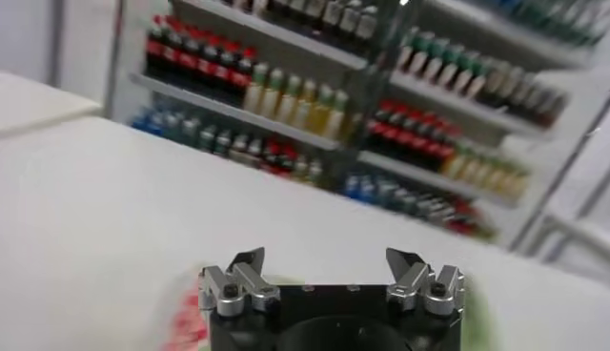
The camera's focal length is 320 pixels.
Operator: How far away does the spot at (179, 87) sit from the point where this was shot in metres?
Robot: 1.26 metres
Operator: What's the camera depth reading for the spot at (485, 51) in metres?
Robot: 1.63 metres
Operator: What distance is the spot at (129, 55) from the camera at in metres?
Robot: 1.26 metres
